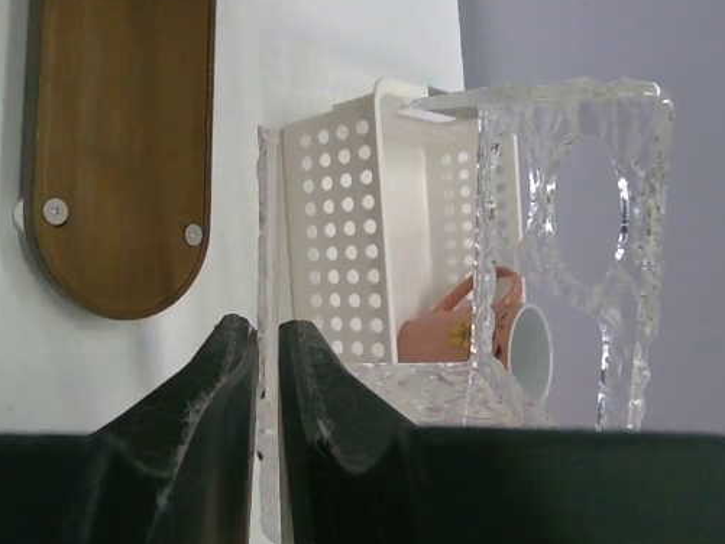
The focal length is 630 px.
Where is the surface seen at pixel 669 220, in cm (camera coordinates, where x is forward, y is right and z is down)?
(58.1, 26.4, -4.5)

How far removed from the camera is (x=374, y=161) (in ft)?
1.215

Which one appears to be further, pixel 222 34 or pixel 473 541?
pixel 222 34

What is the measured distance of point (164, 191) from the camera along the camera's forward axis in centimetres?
30.6

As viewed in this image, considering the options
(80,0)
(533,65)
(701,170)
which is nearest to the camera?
(80,0)

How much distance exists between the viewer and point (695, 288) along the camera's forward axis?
1.886 ft

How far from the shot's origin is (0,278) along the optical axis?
10.25 inches

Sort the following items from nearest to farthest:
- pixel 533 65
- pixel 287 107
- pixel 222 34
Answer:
pixel 222 34 < pixel 287 107 < pixel 533 65

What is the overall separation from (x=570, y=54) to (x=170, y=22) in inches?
16.94

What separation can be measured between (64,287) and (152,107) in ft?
0.333

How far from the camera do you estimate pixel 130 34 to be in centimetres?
29.1

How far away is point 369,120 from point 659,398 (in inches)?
15.85

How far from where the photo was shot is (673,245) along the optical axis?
1.907 ft

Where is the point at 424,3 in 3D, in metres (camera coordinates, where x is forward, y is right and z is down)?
(0.589, 0.056, -0.251)

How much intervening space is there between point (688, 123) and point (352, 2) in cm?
30.4

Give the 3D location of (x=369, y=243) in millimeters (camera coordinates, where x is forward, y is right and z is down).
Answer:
(377, 3, -17)

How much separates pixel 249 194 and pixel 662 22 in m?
0.408

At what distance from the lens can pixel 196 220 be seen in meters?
0.322

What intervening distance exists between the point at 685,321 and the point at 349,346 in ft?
1.128

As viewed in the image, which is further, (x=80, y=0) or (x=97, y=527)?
(x=80, y=0)

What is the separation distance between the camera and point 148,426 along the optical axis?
0.263ft

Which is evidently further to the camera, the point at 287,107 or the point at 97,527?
the point at 287,107

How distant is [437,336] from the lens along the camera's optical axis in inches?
19.55
